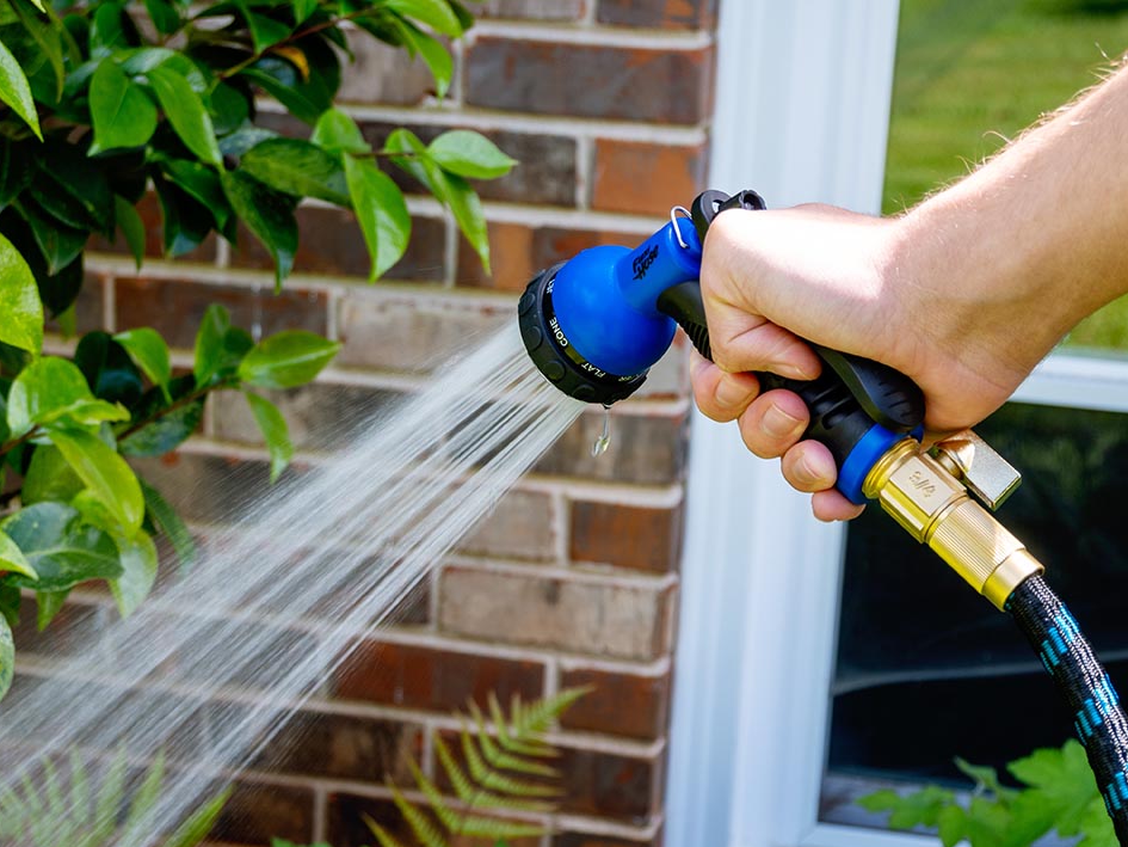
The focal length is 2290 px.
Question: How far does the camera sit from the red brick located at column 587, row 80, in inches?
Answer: 70.4 in

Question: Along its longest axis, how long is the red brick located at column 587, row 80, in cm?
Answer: 19.1 cm

